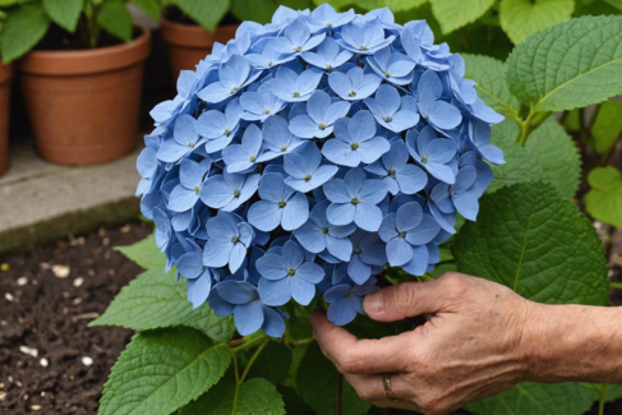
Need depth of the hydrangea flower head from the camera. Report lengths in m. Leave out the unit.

0.651

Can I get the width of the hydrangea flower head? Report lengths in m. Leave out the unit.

0.236

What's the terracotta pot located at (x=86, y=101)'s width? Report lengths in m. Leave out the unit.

0.191

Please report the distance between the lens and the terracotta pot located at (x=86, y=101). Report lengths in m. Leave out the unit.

1.405

